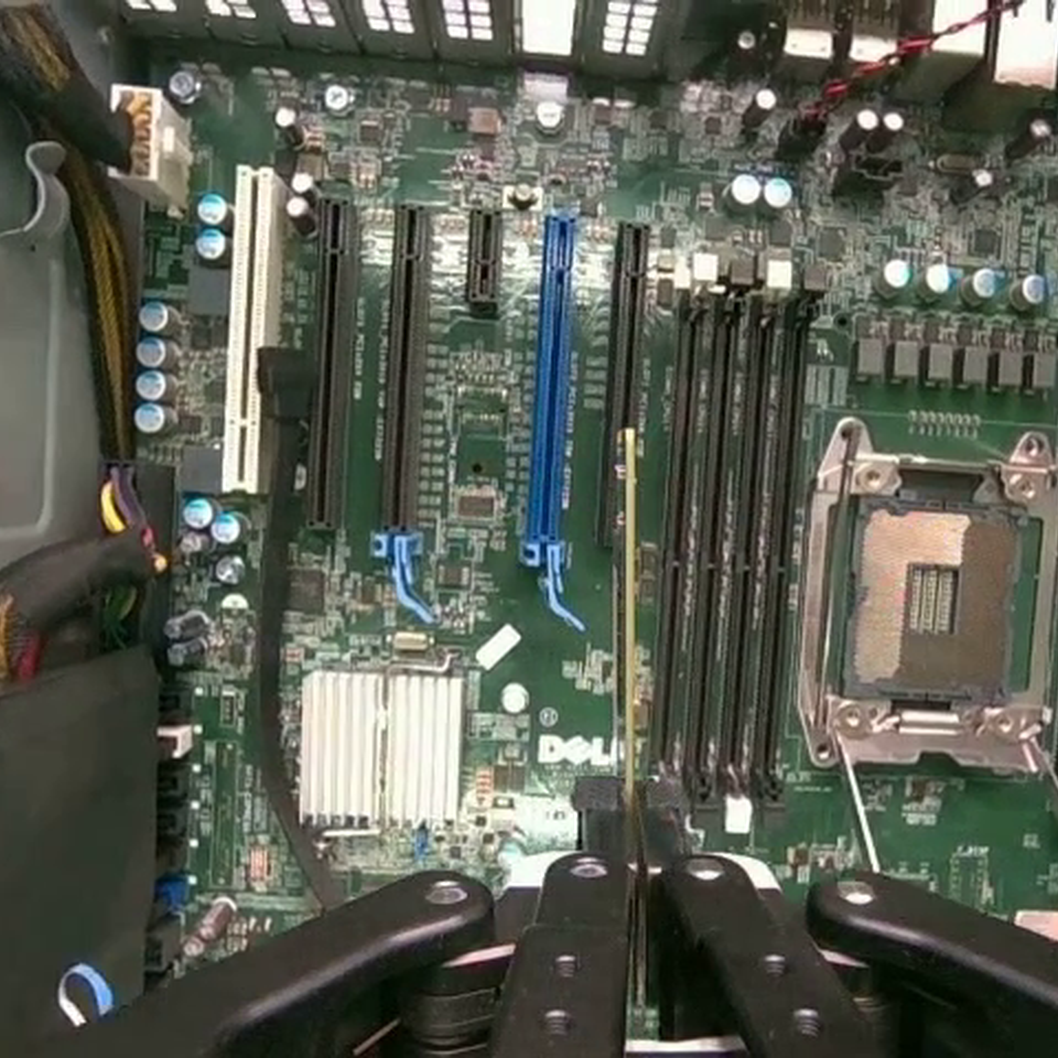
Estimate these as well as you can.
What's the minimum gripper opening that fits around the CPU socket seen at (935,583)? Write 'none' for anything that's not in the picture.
To fit around the CPU socket seen at (935,583), the fingers should spread 76 millimeters.
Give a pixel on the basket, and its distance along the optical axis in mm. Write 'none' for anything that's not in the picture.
none
